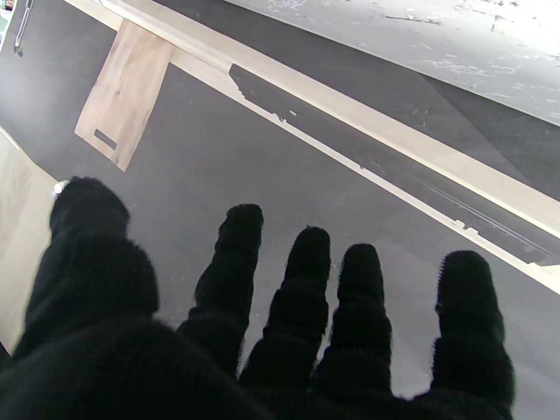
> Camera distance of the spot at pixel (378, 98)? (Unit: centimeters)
49.1
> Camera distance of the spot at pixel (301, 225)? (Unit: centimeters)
54.9
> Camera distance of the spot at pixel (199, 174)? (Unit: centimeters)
61.3
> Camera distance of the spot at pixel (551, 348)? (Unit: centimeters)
43.6
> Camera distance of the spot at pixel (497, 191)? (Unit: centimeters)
44.5
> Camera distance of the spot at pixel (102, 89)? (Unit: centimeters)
70.2
